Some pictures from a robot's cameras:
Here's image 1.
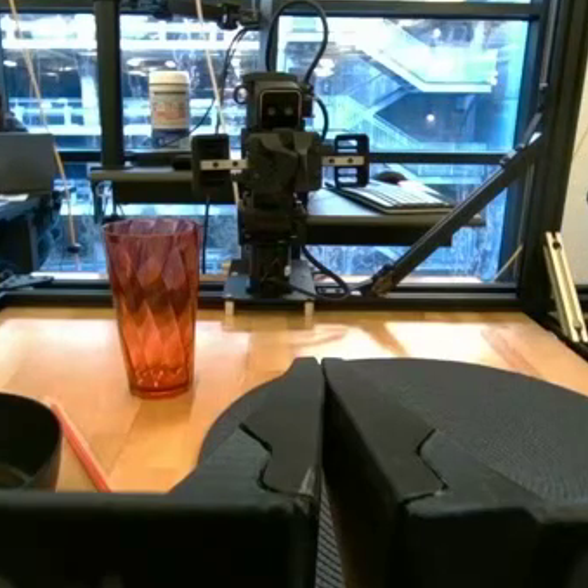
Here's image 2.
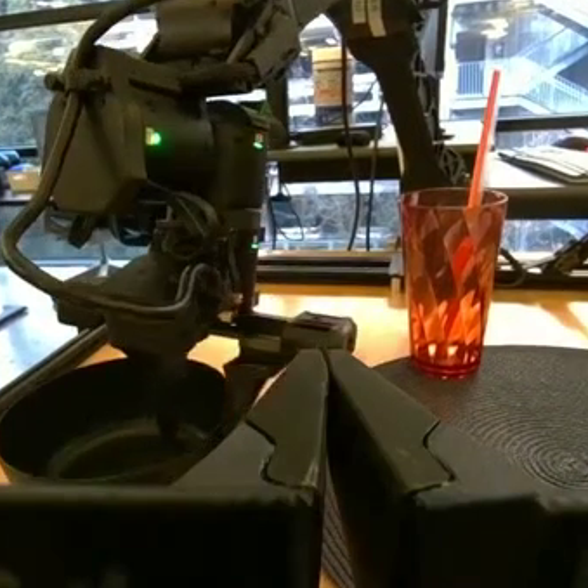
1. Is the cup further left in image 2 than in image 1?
no
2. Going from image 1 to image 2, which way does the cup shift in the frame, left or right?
right
